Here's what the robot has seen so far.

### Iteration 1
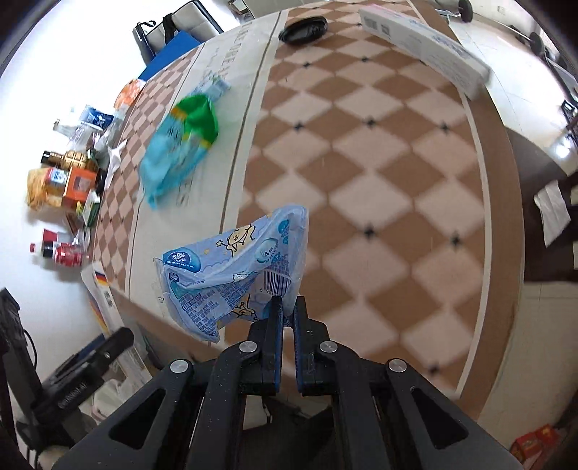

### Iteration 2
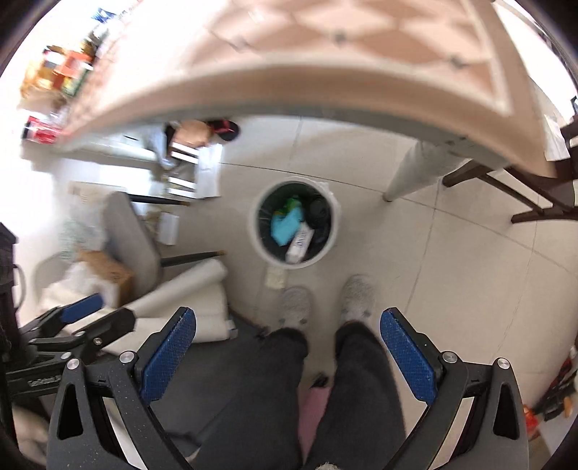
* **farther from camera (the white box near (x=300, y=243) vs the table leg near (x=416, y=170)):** The white box.
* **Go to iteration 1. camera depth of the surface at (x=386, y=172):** 7.3 inches.
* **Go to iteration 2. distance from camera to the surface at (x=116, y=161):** 29.7 inches.
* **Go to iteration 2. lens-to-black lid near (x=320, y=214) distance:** 23.8 inches.
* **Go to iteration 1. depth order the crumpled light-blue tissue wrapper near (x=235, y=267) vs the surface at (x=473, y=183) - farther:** The surface at (x=473, y=183).
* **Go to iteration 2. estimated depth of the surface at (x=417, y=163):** 11.3 inches.
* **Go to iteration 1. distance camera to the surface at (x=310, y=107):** 8.9 inches.
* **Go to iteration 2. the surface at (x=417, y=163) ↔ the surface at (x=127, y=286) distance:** 31.8 inches.
